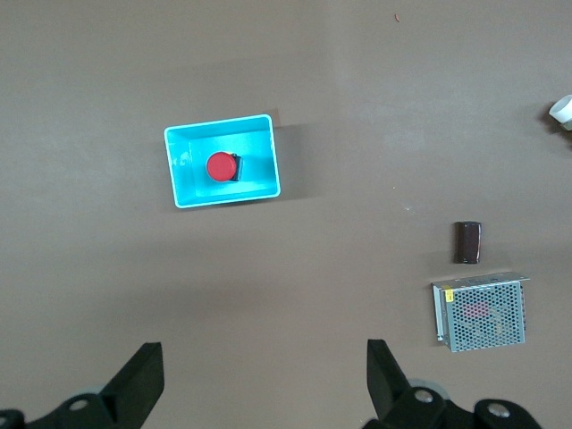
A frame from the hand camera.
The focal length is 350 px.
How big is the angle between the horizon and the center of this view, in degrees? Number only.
83
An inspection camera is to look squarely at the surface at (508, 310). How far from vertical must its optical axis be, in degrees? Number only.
1
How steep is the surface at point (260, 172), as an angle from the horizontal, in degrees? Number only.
1
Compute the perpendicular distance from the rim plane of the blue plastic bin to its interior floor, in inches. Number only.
2.7
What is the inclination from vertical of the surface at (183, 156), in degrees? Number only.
6
